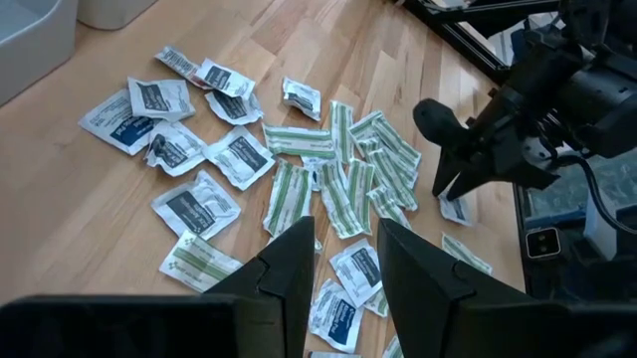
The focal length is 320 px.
Q1. If the green strip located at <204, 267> were reflected across the gripper in the camera view, which side of the gripper would it end up on, left or right?
A1. right

Q2. Fill the blank with right or left so the sentence is correct for the camera view: 'The gripper is not to the ___ of the green strip.'
A2. left

Q3. With a left-right mirroring error, which side of the gripper would the white sachet located at <160, 97> show up on in the camera image, right or left?
A3. right

